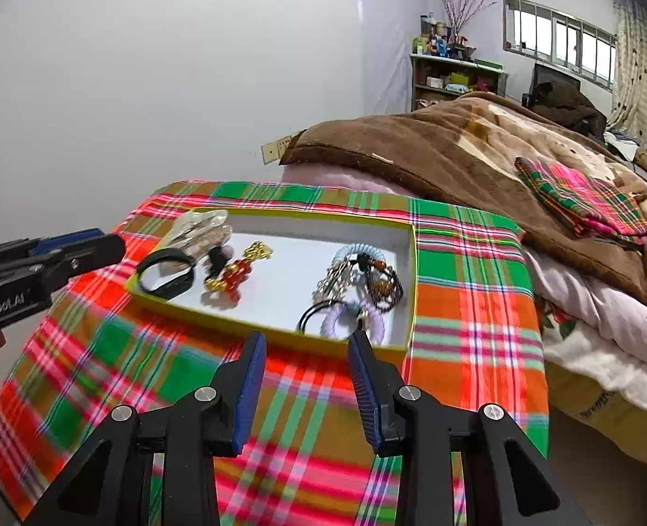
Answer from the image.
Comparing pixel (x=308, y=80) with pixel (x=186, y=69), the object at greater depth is pixel (x=308, y=80).
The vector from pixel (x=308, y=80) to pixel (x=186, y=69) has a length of 0.627 meters.
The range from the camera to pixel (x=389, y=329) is 0.234 meters.
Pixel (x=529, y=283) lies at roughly 0.255 meters from the camera.
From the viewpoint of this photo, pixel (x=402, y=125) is 0.557 meters away.
